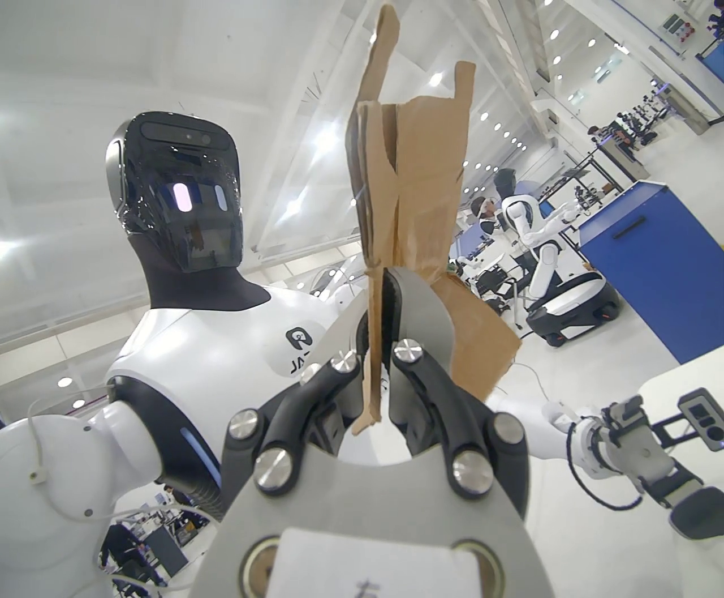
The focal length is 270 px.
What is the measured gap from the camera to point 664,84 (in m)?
4.118

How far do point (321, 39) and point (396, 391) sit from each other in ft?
17.885

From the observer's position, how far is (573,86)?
19.912 ft

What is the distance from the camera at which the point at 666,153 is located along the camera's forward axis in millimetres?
4098

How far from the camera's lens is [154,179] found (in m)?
0.321

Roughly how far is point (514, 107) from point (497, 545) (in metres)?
8.675

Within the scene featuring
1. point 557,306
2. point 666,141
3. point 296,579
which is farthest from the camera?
point 666,141

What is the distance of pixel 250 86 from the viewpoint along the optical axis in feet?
13.372

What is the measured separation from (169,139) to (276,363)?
311 mm

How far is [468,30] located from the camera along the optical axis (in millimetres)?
4983

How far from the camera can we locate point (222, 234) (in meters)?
0.387

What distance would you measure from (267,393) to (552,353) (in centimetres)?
276.4

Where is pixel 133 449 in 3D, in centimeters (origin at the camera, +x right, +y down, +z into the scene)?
(-23.5, 16.1, 24.7)

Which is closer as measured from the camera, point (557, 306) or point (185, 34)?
point (557, 306)

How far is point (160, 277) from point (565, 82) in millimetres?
8906

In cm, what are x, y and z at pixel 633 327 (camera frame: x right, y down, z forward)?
(185.5, 28.7, 188.5)

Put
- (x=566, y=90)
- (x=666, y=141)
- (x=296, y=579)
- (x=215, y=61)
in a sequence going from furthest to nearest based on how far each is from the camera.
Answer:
1. (x=566, y=90)
2. (x=666, y=141)
3. (x=215, y=61)
4. (x=296, y=579)

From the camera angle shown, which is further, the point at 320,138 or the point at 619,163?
the point at 320,138

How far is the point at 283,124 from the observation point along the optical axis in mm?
4702

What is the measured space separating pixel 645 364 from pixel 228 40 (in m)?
5.496

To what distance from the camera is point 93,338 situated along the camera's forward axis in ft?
12.727

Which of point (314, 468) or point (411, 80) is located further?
point (411, 80)

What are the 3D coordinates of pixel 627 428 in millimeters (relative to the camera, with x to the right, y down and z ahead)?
(318, 176, 324)
